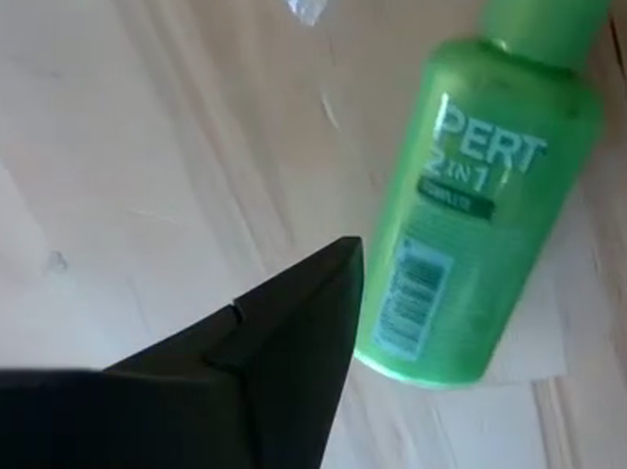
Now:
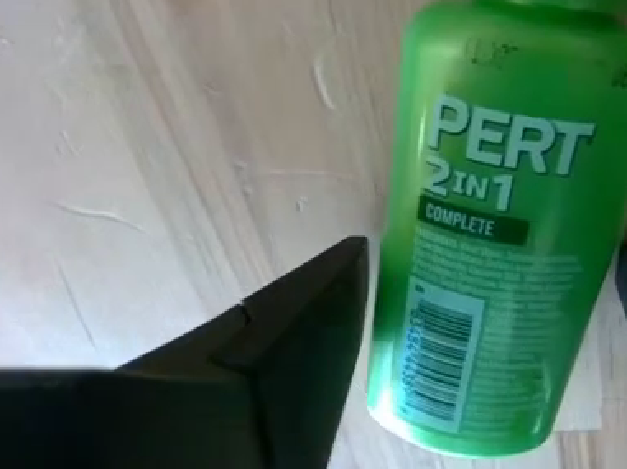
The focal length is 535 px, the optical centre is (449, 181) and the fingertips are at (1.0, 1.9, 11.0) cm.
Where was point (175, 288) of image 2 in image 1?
[213, 270]
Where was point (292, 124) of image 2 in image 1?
[306, 138]
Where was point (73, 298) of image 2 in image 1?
[132, 284]
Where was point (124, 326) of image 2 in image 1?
[172, 303]
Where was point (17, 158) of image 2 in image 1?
[94, 179]
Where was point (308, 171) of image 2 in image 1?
[319, 173]
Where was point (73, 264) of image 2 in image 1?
[133, 257]
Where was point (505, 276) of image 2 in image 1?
[472, 240]
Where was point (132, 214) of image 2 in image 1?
[181, 217]
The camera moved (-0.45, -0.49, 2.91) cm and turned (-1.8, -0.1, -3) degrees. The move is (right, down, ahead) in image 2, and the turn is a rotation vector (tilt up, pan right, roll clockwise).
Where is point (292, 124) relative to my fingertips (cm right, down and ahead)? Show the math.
Match in image 1: (306, 138)
Lens distortion: small
Corrected for the turn = (306, 138) rotated by (1.8, 0.1, 3) degrees = (309, 114)
Shift in x = 309 - 292 = 17 px
Pixels from centre = 309 - 449 = -140 px
Depth = (focal length * move right - pixels from centre * move ahead) / shift = (535 * (-0.45) - (-140) * 2.91) / 17 = (-240.75 - (-407.4)) / 17 = 166.65 / 17 = 9.8 cm
Right of the camera = (x - centre x) * depth / focal length = (292 - 449) * 9.8 / 535 = -2.9 cm
Down from the camera = (y - centre y) * depth / focal length = (124 - 181) * 9.8 / 535 = -1.0 cm
From the fingertips = (right, down, depth) - fingertips = (-2.9, -1.0, 9.8) - (1.0, 1.9, 11.0) = (-3.9, -2.9, -1.2) cm
Is that point where the fingertips would close? no
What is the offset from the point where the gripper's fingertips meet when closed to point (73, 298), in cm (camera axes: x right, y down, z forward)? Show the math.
Match in image 1: (132, 284)
Lens distortion: small
Corrected for the turn = (132, 284) rotated by (1.8, 0.1, 3) degrees = (130, 250)
Shift in x = 130 - 73 = 57 px
Pixels from centre = 130 - 449 = -319 px
Depth = (focal length * move right - pixels from centre * move ahead) / shift = (535 * (-0.45) - (-319) * 2.91) / 57 = (-240.75 - (-928.29)) / 57 = 687.54 / 57 = 12.1 cm
Right of the camera = (x - centre x) * depth / focal length = (73 - 449) * 12.1 / 535 = -8.5 cm
Down from the camera = (y - centre y) * depth / focal length = (298 - 181) * 12.1 / 535 = 2.6 cm
From the fingertips = (right, down, depth) - fingertips = (-8.5, 2.6, 12.1) - (1.0, 1.9, 11.0) = (-9.5, 0.7, 1.1) cm
Is that point where the fingertips would close? no
